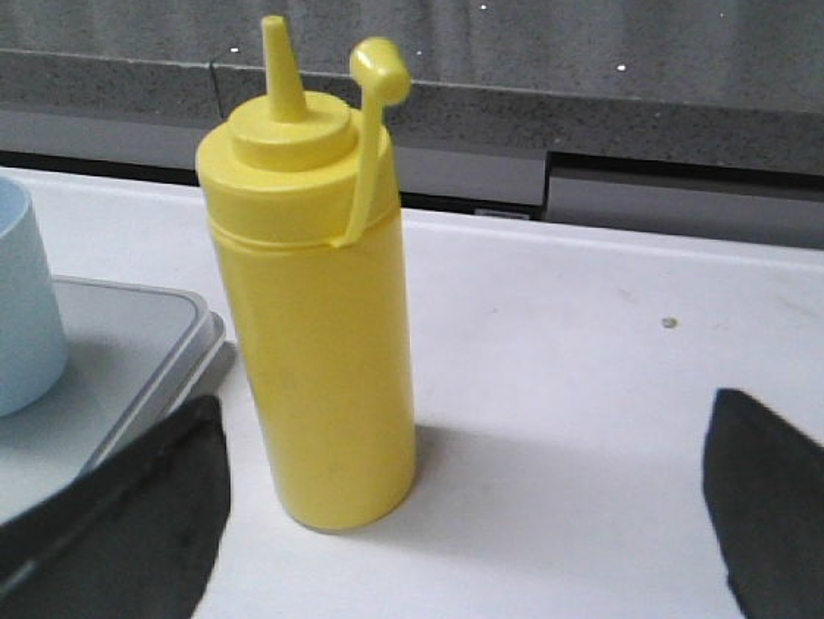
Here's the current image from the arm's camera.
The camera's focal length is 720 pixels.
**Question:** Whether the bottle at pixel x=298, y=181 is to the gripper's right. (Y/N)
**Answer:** N

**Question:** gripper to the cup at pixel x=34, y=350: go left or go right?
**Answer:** Left, judging by the image.

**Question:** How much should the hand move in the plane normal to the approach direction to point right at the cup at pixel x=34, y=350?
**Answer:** You'd move 0.181 metres left and 0.073 metres down.

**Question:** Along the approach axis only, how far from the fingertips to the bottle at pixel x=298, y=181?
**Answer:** 0.102 metres ahead.

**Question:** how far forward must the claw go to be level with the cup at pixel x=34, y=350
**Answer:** 0.166 metres more.

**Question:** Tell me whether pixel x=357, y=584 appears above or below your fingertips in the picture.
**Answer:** Pixel x=357, y=584 appears below the fingertips in the picture.

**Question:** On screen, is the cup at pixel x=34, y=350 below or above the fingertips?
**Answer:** The cup at pixel x=34, y=350 appears above the fingertips in the picture.

